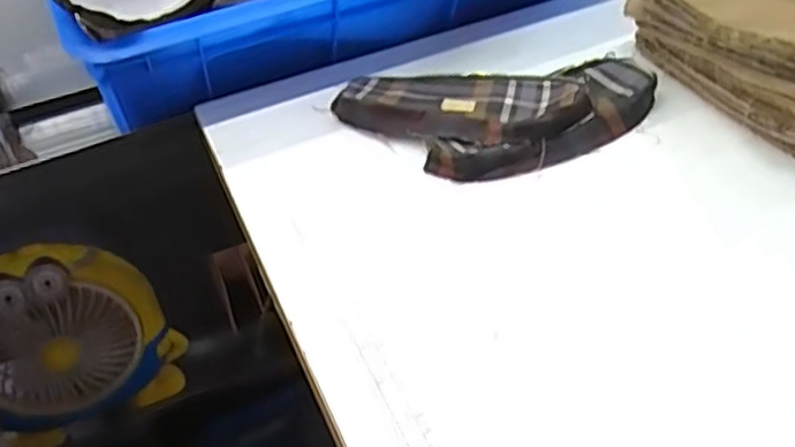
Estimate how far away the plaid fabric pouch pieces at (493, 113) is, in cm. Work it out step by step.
Edges: (331, 109), (658, 83)
Actual size: about 24.2 cm
Apparent size = sqrt((658 - 331)^2 + (109 - 83)^2) = 328 px
Focal length: about 720 px
Depth = focal length * actual size / apparent size = 720 * 24.2 / 328 = 53.1 cm
